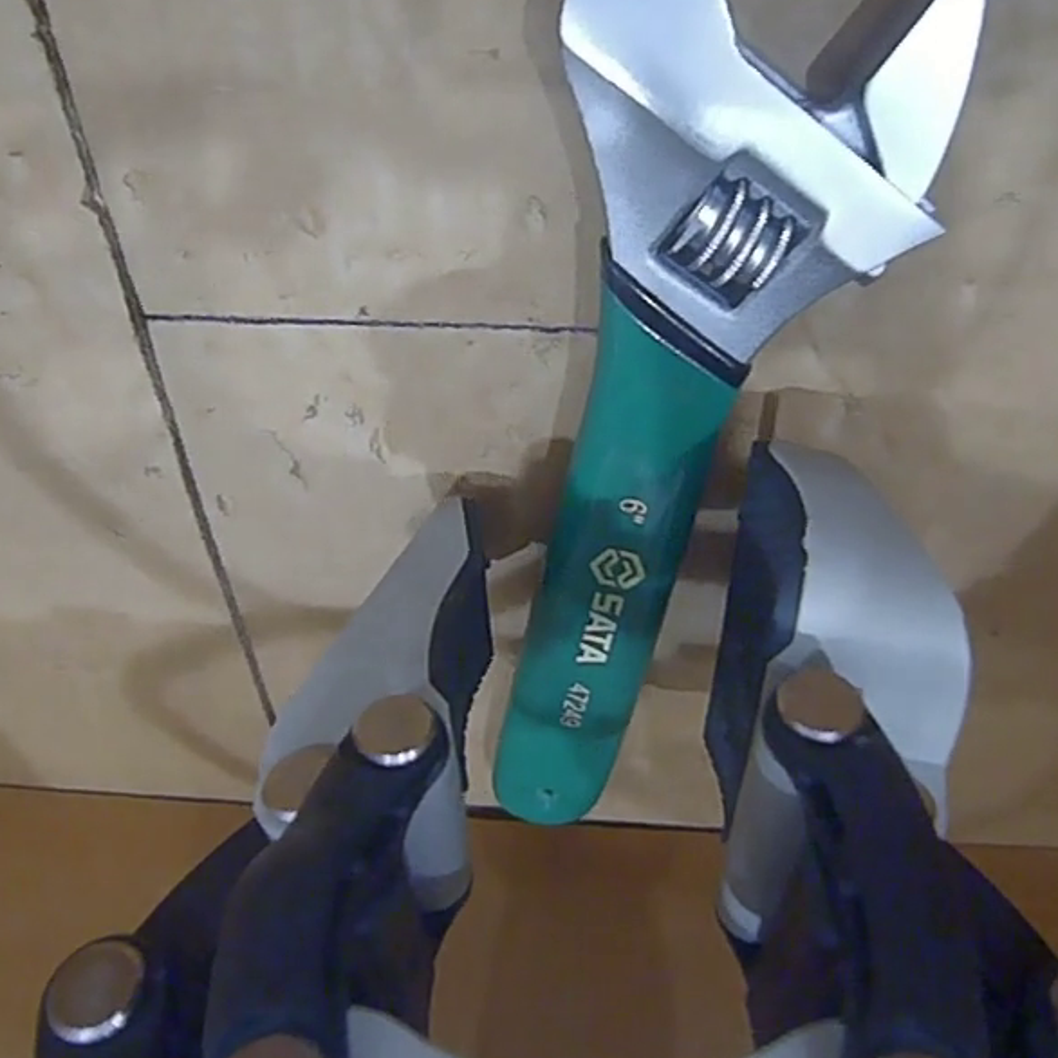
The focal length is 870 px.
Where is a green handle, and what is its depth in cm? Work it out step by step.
Location: (614, 562)
Endpoints: (548, 550), (675, 579)
Size in the image = √((675 − 548)² + (579 − 550)²) = 130 px
Physical size ≈ 1.8 cm
Depth = focal length × physical size / size in the image = 870 × 1.8 / 130 = 12.0 cm
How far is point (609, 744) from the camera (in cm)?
14.1
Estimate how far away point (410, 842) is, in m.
0.08
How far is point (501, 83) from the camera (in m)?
0.09
